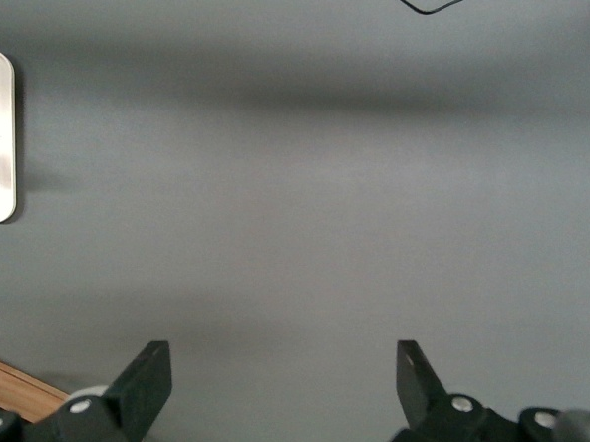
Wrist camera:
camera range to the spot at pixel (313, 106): 23.3 inches
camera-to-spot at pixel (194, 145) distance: 23.4 inches
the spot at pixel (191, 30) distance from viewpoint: 22.7 inches
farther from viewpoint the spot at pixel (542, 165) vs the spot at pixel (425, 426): the spot at pixel (542, 165)
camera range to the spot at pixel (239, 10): 22.7 inches
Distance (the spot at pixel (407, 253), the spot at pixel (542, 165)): 9.8 inches
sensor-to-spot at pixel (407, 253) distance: 24.3 inches
